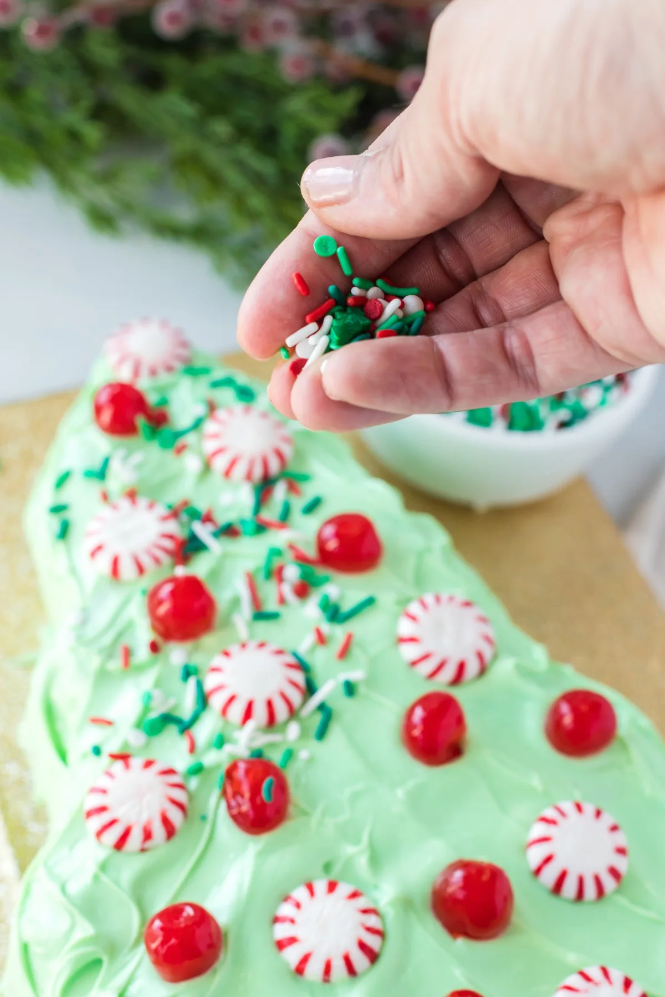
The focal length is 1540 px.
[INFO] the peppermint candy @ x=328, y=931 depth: 34cm
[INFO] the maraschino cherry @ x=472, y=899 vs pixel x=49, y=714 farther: pixel x=49, y=714
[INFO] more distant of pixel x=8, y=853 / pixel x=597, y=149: pixel x=8, y=853
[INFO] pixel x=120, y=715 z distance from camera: 38cm
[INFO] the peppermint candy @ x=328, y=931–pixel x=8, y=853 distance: 10cm
